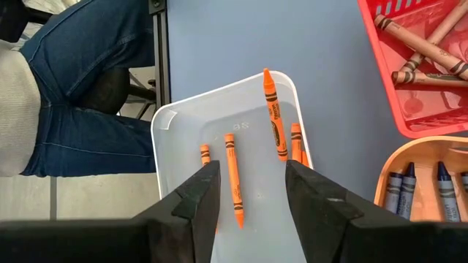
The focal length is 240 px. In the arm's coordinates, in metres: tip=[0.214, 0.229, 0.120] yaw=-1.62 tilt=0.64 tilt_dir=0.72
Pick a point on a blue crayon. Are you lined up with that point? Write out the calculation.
Blue crayon: pixel (446, 185)
Going straight down, the gripper lands at: (305, 162)
Offset right in the picture ≈ 0.098 m
Offset up in the picture ≈ -0.014 m
Picture right, in the arm's axes = (cos(yaw), sin(yaw)) = (cos(-1.62), sin(-1.62)) = (-0.049, -0.999)
Picture up, in the arm's axes = (-sin(yaw), cos(yaw)) = (0.999, -0.049)
Move = offset right × picture right + offset up × picture up = 0.098 × (-0.049, -0.999) + (-0.014) × (0.999, -0.049) = (-0.019, -0.097) m
Target = tip + move = (0.214, 0.229) + (-0.019, -0.097) = (0.195, 0.132) m
Distance to move = √((-0.019)² + (-0.097)²) = 0.099 m
Lined up (within 0.02 m)? 0.099 ≥ 0.02, so no
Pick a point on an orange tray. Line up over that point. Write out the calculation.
Orange tray: pixel (433, 149)
Going straight down, the gripper lands at: (305, 162)
Offset right in the picture ≈ 0.087 m
Offset up in the picture ≈ 0.011 m
Picture right, in the arm's axes = (cos(yaw), sin(yaw)) = (cos(-1.62), sin(-1.62)) = (-0.049, -0.999)
Picture up, in the arm's axes = (-sin(yaw), cos(yaw)) = (0.999, -0.049)
Move = offset right × picture right + offset up × picture up = 0.087 × (-0.049, -0.999) + 0.011 × (0.999, -0.049) = (0.007, -0.087) m
Target = tip + move = (0.214, 0.229) + (0.007, -0.087) = (0.221, 0.142) m
Distance to move = √(0.007² + (-0.087)²) = 0.087 m
Lined up before the move (within 0.02 m)? 0.087 ≥ 0.02, so no
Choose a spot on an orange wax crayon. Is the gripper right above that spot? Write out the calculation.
Orange wax crayon: pixel (268, 83)
Going straight down, the gripper lands at: (305, 162)
Offset right in the picture ≈ -0.012 m
Offset up in the picture ≈ 0.057 m
Picture right, in the arm's axes = (cos(yaw), sin(yaw)) = (cos(-1.62), sin(-1.62)) = (-0.049, -0.999)
Picture up, in the arm's axes = (-sin(yaw), cos(yaw)) = (0.999, -0.049)
Move = offset right × picture right + offset up × picture up = -0.012 × (-0.049, -0.999) + 0.057 × (0.999, -0.049) = (0.058, 0.009) m
Target = tip + move = (0.214, 0.229) + (0.058, 0.009) = (0.272, 0.238) m
Distance to move = √(0.058² + 0.009²) = 0.059 m
Lined up (within 0.02 m)? 0.059 ≥ 0.02, so no
